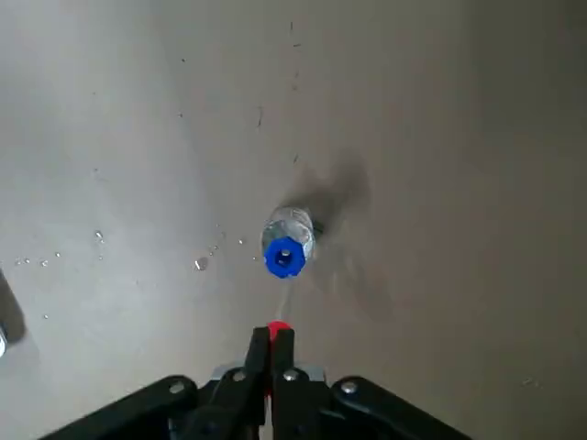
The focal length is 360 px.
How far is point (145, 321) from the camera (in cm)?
43.6
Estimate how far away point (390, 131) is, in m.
0.39
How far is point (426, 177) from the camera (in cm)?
39.7
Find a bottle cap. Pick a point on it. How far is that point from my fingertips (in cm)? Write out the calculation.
Where the fingertips would meet: at (275, 345), depth ≈ 15.6 cm
Bottle cap: at (284, 254), depth ≈ 31.2 cm
Forward = object depth − fingertip depth = 31.2 − 15.6 = 15.6 cm
Right of the fingertips ≈ 0.0 cm
Down from the fingertips ≈ -2.6 cm
Straight-line distance = √(forward² + right² + down²) = √(15.6² + 0.0² + (-2.6)²) = 15.8 cm
